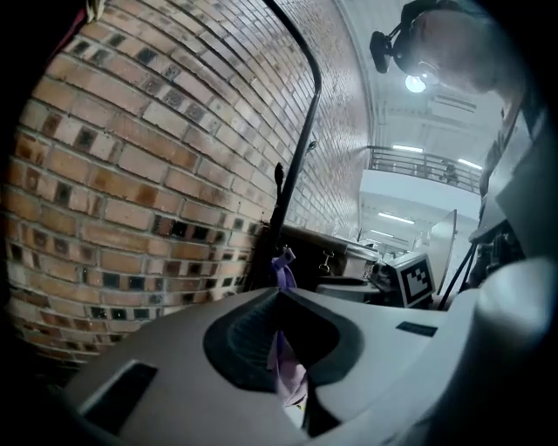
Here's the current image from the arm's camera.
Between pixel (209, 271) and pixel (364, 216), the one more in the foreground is pixel (209, 271).
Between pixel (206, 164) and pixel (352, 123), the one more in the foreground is pixel (206, 164).
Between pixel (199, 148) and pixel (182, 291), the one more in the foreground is pixel (199, 148).
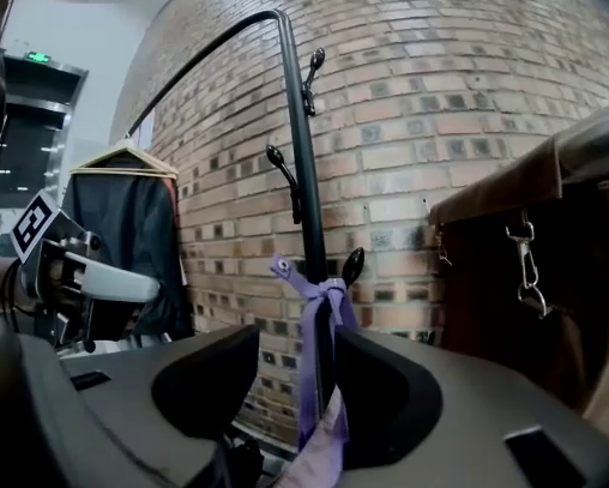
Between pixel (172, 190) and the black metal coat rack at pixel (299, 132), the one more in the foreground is the black metal coat rack at pixel (299, 132).
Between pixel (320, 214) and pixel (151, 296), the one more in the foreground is pixel (151, 296).
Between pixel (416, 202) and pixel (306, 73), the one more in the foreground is pixel (416, 202).
